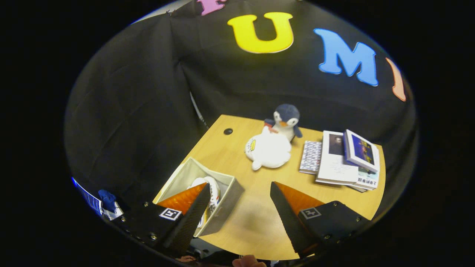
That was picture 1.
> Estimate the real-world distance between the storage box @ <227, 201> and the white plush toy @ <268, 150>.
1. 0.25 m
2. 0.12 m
1
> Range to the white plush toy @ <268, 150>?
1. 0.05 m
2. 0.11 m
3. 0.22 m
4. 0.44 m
4
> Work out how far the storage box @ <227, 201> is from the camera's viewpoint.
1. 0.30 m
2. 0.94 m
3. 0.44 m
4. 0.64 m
1
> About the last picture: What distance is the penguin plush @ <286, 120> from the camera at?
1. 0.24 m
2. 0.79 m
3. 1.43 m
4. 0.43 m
4
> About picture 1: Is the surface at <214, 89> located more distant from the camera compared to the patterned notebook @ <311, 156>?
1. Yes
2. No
1
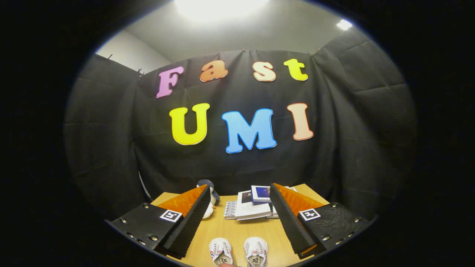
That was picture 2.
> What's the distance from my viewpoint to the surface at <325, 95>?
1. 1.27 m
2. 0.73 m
2
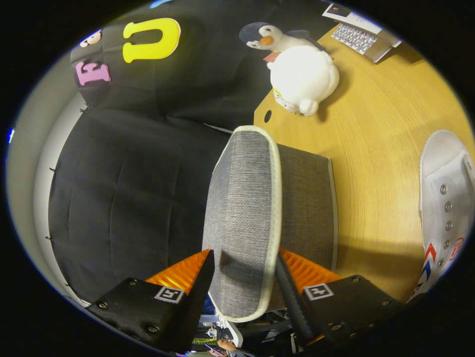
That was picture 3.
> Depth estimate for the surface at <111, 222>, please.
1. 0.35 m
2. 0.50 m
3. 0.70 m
3
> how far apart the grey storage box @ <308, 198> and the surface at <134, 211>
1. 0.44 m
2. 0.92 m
2
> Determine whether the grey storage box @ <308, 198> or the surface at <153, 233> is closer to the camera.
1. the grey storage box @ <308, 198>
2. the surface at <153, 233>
1
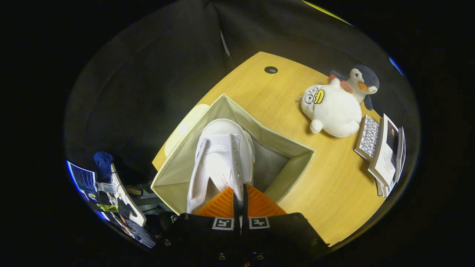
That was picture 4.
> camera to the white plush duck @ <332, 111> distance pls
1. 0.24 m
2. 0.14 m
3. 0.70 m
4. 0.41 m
1
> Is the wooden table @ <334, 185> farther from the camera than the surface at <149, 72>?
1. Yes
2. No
2
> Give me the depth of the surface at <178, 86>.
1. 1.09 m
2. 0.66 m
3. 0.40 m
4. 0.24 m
2
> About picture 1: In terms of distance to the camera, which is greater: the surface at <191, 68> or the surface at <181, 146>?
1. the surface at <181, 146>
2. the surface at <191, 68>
1
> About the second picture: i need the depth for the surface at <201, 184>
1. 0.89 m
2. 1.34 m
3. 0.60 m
3
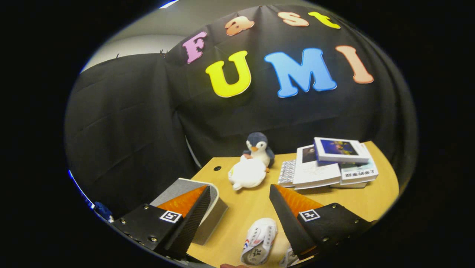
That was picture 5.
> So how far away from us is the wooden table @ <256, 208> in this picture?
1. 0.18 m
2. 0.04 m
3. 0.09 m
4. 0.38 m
4
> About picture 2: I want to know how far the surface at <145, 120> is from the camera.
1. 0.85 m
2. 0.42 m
1
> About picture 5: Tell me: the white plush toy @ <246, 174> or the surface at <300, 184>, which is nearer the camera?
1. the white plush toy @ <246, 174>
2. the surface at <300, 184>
2
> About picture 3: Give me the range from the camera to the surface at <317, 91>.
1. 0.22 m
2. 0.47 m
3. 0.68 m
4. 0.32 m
1
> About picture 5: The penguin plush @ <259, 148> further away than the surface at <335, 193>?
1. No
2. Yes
2
